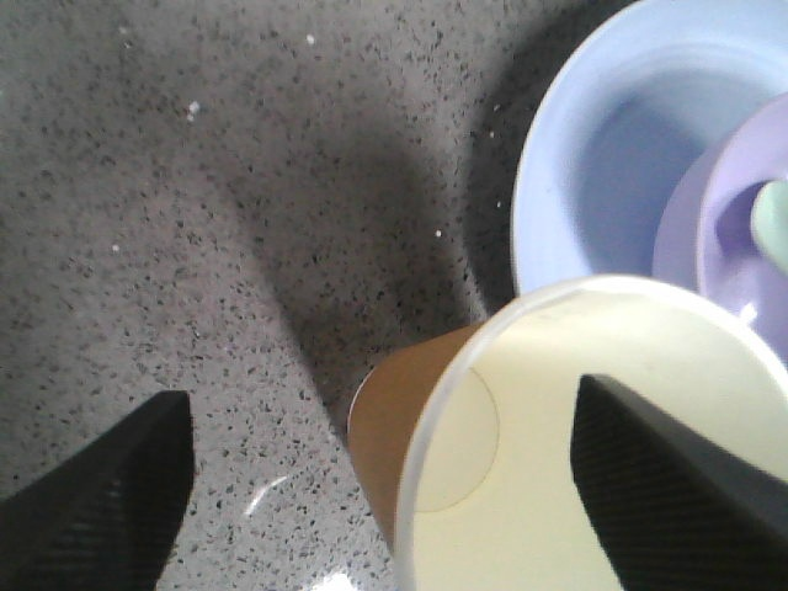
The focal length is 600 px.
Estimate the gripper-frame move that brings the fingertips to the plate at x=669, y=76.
0.129 metres to the right / 0.051 metres up / 0.175 metres forward.
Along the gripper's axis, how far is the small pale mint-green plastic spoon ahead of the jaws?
0.146 metres.
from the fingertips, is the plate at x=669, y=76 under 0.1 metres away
No.
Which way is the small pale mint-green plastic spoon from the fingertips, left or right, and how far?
0.167 metres to the right.
